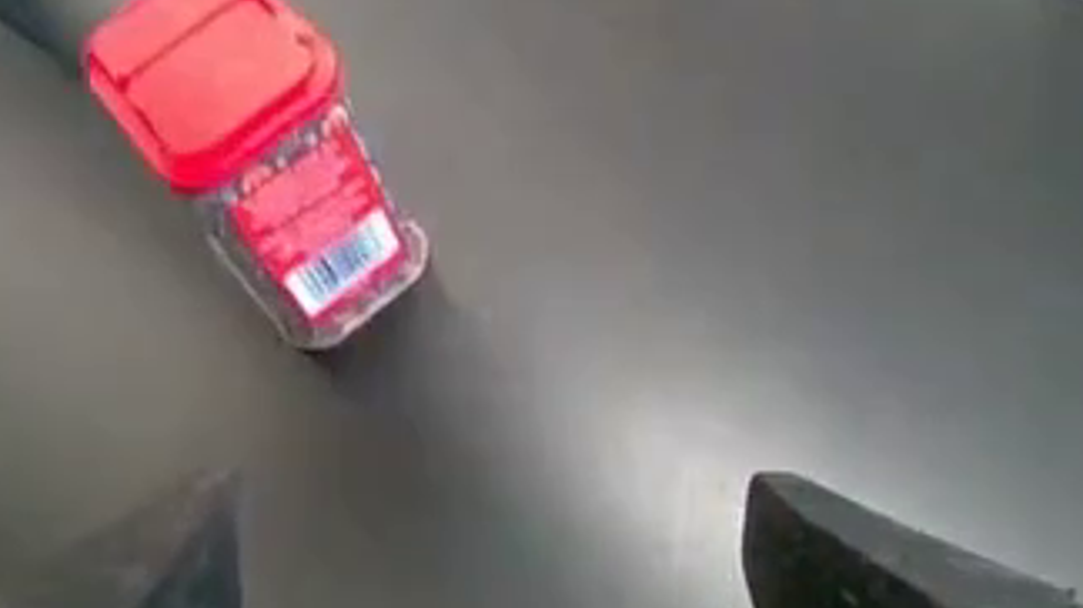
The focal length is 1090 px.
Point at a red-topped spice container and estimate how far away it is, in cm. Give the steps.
Pixel: (218, 85)
Edge pixels: (195, 202), (342, 87)
Size in the image = sqrt((342 - 195)**2 + (202 - 87)**2) = 187 px
Real size ~ 4.3 cm
Depth = focal length * real size / size in the image = 1090 * 4.3 / 187 = 25.1 cm
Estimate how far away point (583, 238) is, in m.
0.299
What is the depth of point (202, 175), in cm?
24.1
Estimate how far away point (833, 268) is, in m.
0.272
